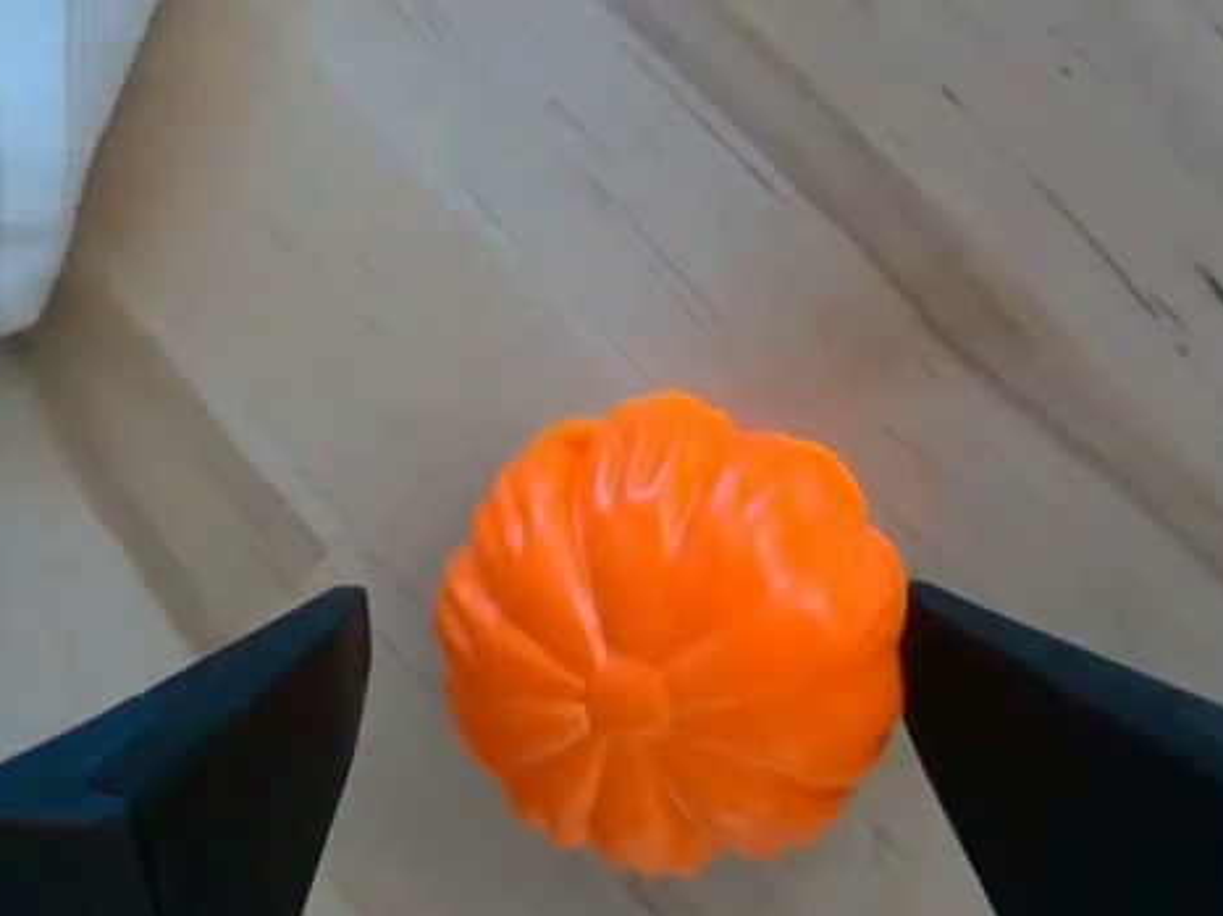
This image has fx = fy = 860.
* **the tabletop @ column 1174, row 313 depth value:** 0.097 metres.
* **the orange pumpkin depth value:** 0.086 metres.
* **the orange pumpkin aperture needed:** 0.051 metres.
